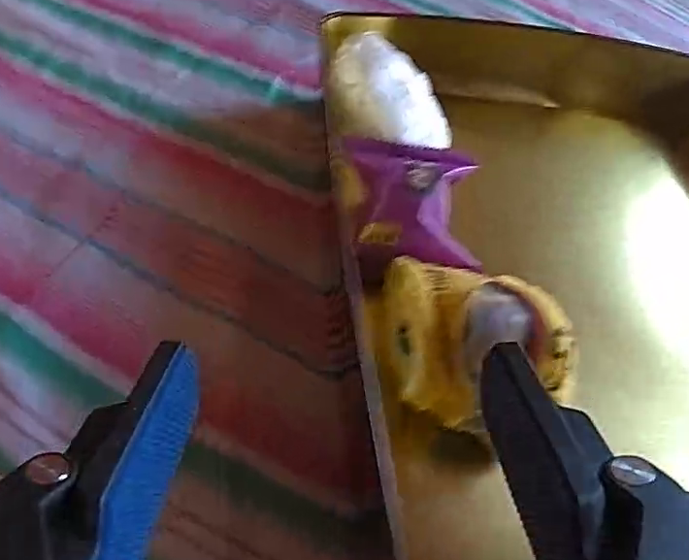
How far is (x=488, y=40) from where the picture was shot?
0.926 feet

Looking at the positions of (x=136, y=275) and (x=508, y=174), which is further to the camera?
(x=508, y=174)

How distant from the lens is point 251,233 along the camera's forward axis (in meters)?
0.24

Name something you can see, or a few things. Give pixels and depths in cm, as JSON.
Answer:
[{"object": "yellow packet", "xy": [447, 341], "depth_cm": 18.5}, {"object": "purple snack pack", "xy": [399, 205], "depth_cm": 22.4}, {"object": "striped tablecloth", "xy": [40, 59], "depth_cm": 27.2}]

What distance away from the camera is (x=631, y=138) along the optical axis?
31.5cm

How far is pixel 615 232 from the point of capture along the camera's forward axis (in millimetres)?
275

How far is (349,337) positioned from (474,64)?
6.46 inches

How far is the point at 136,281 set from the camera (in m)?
0.22

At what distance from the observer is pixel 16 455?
0.18 meters

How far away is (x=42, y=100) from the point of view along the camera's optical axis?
25.8cm

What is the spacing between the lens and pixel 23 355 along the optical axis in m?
0.20

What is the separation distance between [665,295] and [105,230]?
0.26m

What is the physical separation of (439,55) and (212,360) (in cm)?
18.9

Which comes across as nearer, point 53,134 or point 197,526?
point 197,526

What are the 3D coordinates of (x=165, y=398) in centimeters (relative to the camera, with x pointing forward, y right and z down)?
(10.4, -3.2, 2.2)

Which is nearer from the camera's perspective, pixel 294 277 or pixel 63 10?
pixel 294 277

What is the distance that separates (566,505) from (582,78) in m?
0.28

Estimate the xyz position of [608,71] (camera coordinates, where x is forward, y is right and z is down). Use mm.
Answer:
(301, 151, -114)
